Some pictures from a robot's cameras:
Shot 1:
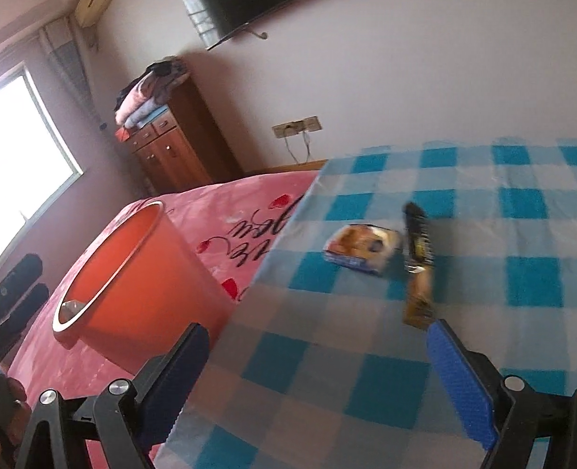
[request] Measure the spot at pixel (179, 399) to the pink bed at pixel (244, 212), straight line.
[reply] roughly 68.2 centimetres
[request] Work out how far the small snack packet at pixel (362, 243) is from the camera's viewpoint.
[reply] About 30.5 centimetres.
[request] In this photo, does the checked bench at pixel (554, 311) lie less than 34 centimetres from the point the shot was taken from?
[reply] Yes.
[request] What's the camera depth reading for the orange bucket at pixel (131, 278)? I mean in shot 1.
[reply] The depth is 24.6 centimetres.
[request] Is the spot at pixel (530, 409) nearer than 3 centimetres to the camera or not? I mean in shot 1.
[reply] No.
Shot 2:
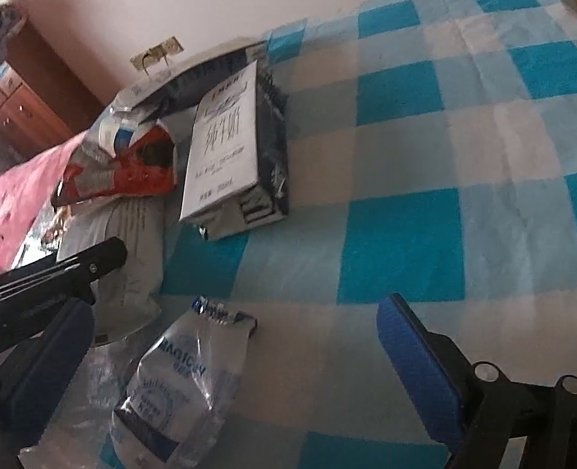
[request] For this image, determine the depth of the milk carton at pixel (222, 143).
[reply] 20.1 centimetres or so.
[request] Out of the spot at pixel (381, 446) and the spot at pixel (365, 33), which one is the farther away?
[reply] The spot at pixel (365, 33), it's more distant.
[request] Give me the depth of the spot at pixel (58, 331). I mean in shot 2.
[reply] About 8.0 centimetres.
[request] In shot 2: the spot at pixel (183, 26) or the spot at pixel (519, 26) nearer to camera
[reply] The spot at pixel (519, 26) is closer.
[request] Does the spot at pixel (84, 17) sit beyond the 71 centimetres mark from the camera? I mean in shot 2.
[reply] Yes.
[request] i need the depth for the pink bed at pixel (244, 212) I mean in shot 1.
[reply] The depth is 75.1 centimetres.
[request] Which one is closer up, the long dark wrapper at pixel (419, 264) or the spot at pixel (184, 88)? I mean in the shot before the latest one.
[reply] Pretty sure it's the long dark wrapper at pixel (419, 264).
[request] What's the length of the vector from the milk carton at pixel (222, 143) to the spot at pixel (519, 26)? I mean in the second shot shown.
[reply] Estimated: 23.7 centimetres.
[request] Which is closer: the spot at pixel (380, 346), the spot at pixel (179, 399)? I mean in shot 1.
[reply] The spot at pixel (179, 399), it seems.
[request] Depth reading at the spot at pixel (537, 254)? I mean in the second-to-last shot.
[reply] 19.7 centimetres.
